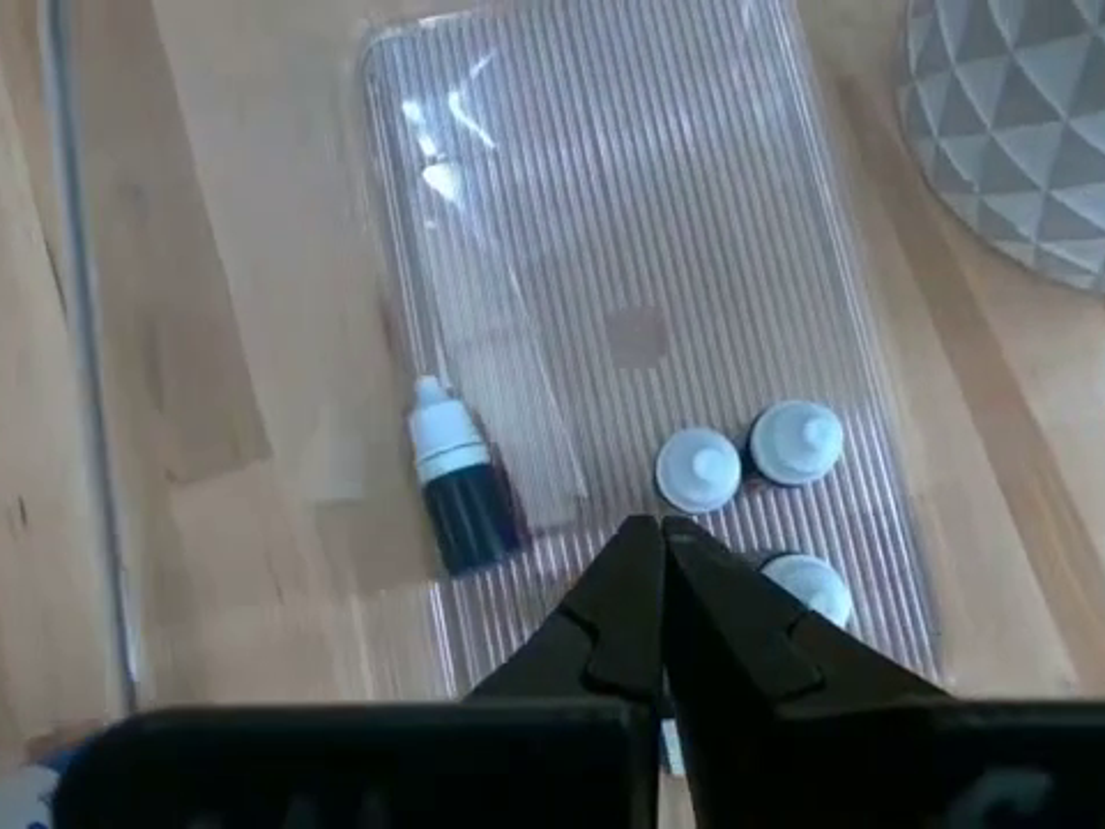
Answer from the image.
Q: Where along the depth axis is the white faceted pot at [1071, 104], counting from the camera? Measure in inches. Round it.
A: Roughly 6 inches.
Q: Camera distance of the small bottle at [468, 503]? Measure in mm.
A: Roughly 173 millimetres.
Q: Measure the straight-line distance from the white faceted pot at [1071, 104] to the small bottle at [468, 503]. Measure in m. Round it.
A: Roughly 0.15 metres.
